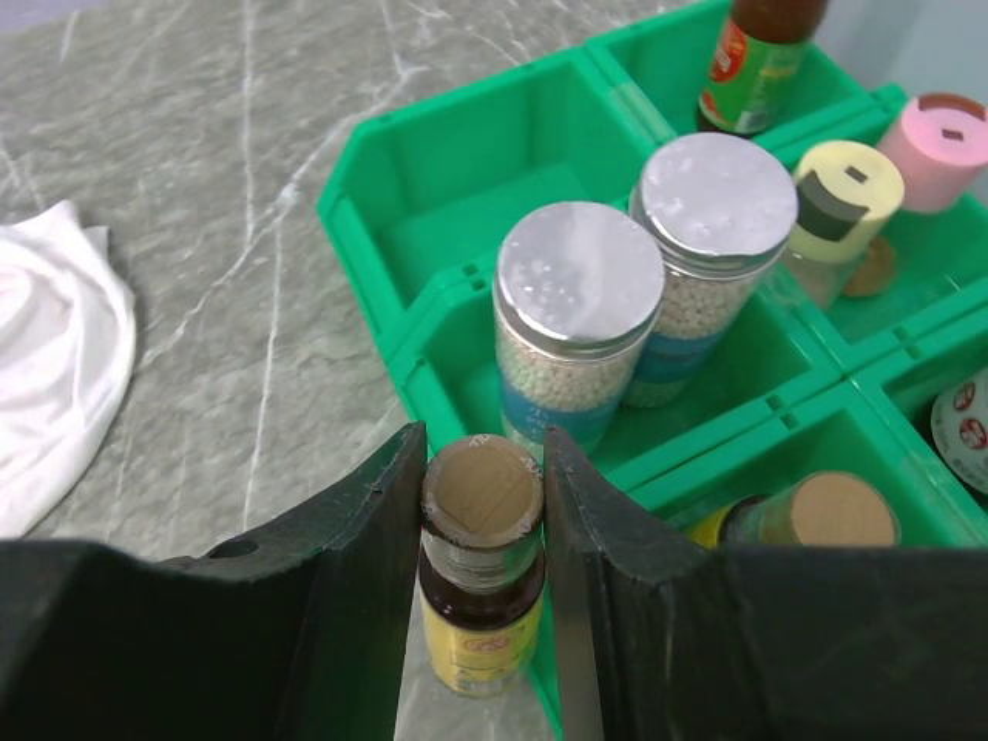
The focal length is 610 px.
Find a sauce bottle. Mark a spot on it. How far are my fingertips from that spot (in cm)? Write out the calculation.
Where the fingertips would meet: pixel (484, 443), depth ~ 14.9 cm
Sauce bottle: pixel (766, 34), depth ~ 34.2 cm
Ahead = object depth - fingertip depth = 34.2 - 14.9 = 19.3 cm
Right of the fingertips ~ 15.4 cm
Down from the fingertips ~ -20.8 cm
Straight-line distance = sqrt(ahead**2 + right**2 + down**2) = sqrt(19.3**2 + 15.4**2 + (-20.8)**2) = 32.3 cm
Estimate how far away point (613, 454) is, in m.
0.33
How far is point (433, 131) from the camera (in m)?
0.35
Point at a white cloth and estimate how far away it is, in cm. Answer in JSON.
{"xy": [67, 307], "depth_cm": 36.0}
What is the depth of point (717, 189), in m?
0.22
